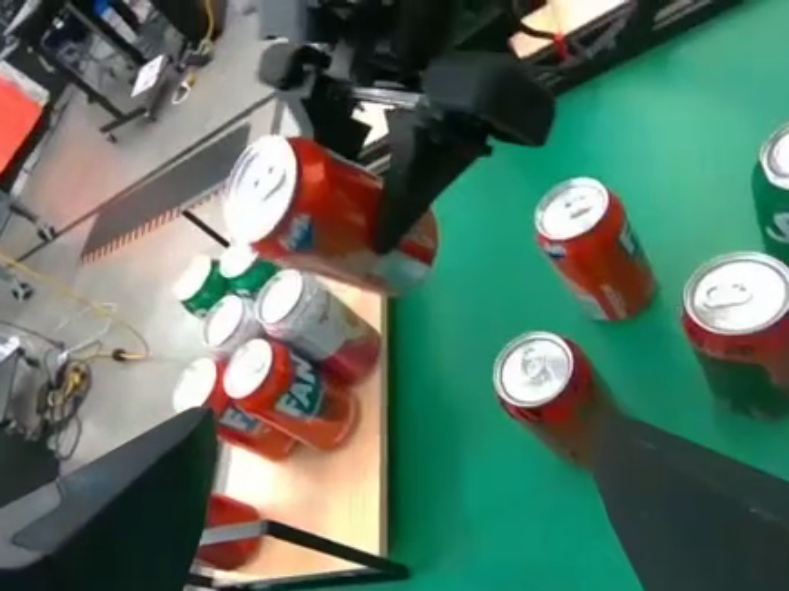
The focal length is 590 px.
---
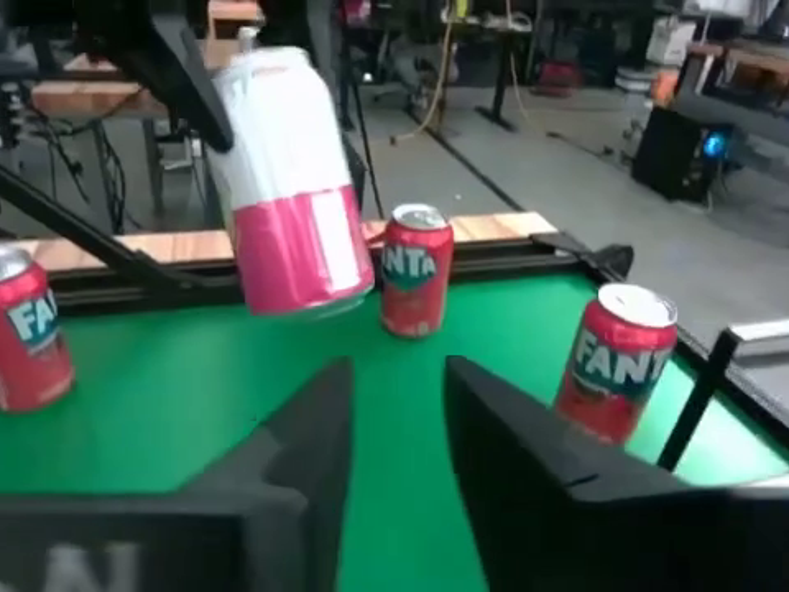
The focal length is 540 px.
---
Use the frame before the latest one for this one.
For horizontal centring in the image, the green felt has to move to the left.
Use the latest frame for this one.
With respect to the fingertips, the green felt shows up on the left side of the frame.
